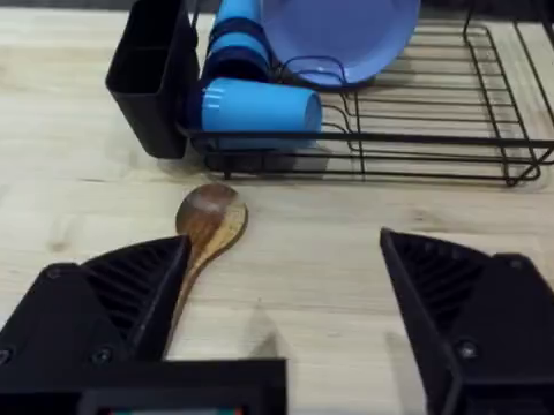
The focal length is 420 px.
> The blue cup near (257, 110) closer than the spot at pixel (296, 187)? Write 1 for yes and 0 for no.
1
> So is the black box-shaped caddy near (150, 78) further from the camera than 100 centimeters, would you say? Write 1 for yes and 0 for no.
0
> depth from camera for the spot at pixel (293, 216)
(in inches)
17.6 inches from the camera.
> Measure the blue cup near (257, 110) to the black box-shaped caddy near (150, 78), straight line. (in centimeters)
The distance is about 13.0 centimeters.
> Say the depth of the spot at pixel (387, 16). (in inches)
It's about 19.0 inches away.
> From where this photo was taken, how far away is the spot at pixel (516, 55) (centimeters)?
57.2 centimeters from the camera.
